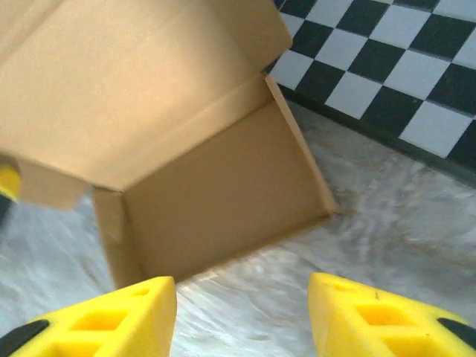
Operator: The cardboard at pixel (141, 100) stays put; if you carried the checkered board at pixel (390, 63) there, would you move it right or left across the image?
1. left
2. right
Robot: 1. left
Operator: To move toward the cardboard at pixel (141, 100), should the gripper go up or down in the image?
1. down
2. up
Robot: 2. up
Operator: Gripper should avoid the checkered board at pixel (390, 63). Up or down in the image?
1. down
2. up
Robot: 1. down
